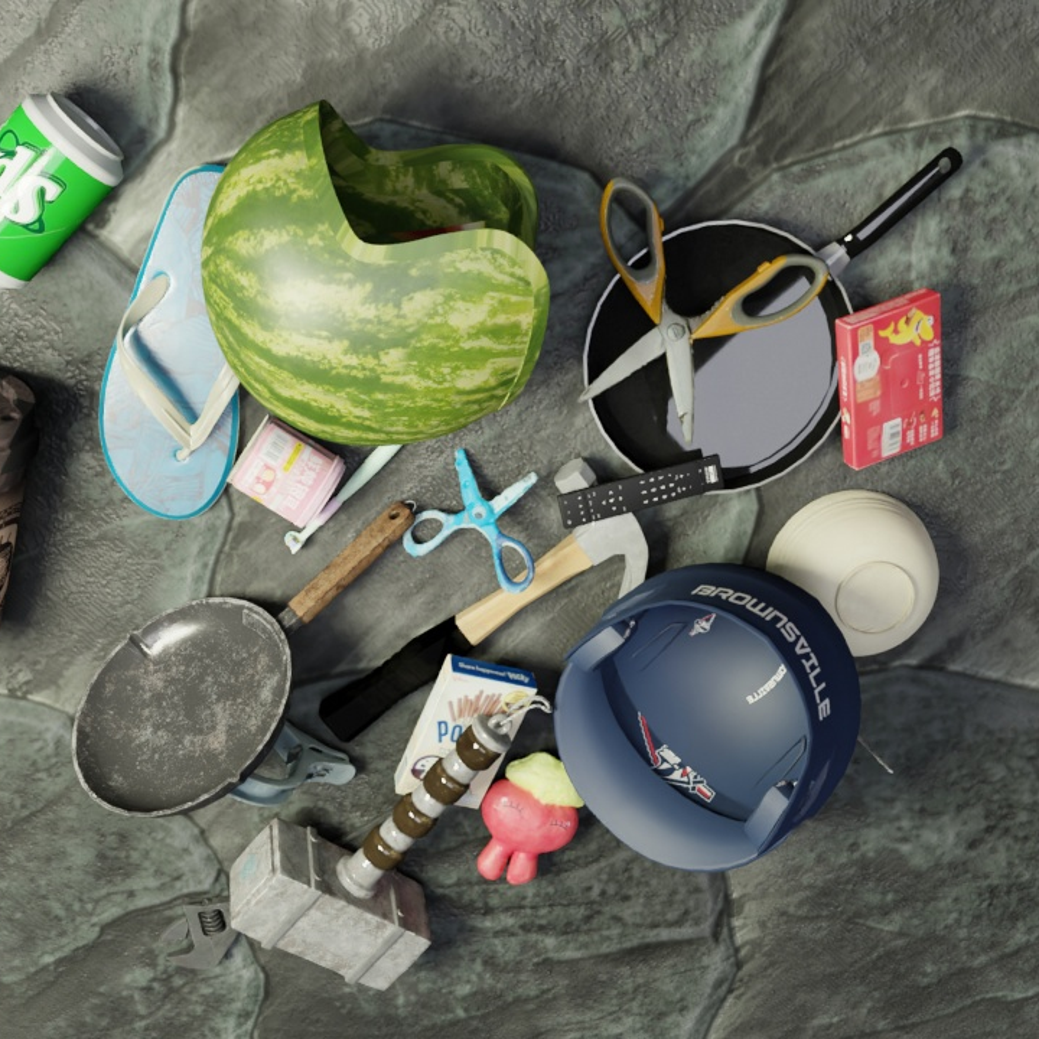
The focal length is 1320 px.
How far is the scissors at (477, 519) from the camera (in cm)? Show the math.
Edges: (407, 530), (534, 576)
Actual size across the line of sight ≈ 11.3 cm
Size in the image = √((534 − 407)² + (576 − 530)²) = 135 px
Distance = focal length × actual size / size in the image = 1320 × 11.3 / 135 = 110.5 cm
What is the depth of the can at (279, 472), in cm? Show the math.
Edges: (245, 446), (329, 498)
Actual size across the line of sight ≈ 8.2 cm
Size in the image = √((329 − 245)² + (498 − 446)²) = 99 px
Distance = focal length × actual size / size in the image = 1320 × 8.2 / 99 = 109.3 cm
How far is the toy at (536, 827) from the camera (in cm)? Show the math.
Edges: (527, 755), (527, 883)
Actual size across the line of sight ≈ 11.7 cm
Size in the image = 883 − 755 = 128 px
Distance = focal length × actual size / size in the image = 1320 × 11.7 / 128 = 120.7 cm
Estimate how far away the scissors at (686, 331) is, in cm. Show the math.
Edges: (600, 198), (824, 287)
Actual size across the line of sight ≈ 19.2 cm
Size in the image = √((824 − 600)² + (287 − 198)²) = 241 px
Distance = focal length × actual size / size in the image = 1320 × 19.2 / 241 = 105.2 cm
